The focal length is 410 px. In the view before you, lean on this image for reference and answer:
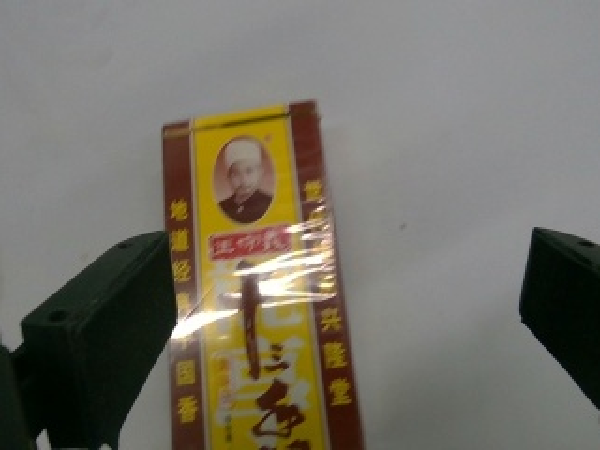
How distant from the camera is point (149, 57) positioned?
19.2 cm

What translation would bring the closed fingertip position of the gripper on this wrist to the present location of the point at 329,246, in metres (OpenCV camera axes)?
(-0.002, 0.000, 0.023)

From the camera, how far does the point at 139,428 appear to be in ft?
0.490

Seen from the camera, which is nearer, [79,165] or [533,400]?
[533,400]

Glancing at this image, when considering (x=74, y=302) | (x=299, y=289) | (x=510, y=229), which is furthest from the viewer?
(x=510, y=229)

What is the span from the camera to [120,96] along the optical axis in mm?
189

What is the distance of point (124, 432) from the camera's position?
14.9cm

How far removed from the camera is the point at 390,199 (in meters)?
0.163

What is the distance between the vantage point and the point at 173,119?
183 mm

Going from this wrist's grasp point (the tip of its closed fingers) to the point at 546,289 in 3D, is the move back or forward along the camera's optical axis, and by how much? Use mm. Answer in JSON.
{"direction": "back", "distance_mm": 27}

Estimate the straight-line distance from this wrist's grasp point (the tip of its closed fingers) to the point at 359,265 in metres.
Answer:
0.047

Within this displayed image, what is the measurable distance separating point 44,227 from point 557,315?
0.190 m

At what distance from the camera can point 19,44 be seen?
203 mm

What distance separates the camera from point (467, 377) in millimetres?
144

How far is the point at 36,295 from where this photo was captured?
0.554 ft

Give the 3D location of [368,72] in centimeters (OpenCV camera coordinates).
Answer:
(3.0, -6.7, 17.8)

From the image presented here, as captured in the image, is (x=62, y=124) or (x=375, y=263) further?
(x=62, y=124)

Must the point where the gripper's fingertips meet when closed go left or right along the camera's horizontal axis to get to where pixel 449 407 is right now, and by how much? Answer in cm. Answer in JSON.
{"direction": "right", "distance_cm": 4.1}

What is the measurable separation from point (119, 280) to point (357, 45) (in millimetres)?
152

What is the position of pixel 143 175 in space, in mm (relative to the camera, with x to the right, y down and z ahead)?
(-68, -22, 177)

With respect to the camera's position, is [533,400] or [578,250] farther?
[533,400]

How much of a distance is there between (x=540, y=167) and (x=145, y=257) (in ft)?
0.494

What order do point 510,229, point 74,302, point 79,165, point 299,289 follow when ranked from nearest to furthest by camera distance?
point 74,302
point 299,289
point 510,229
point 79,165

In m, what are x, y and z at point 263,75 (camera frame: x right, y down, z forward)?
(-0.017, -0.067, 0.183)

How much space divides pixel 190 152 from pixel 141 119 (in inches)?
2.01

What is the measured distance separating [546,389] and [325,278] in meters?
0.088

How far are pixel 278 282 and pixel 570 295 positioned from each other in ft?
0.271
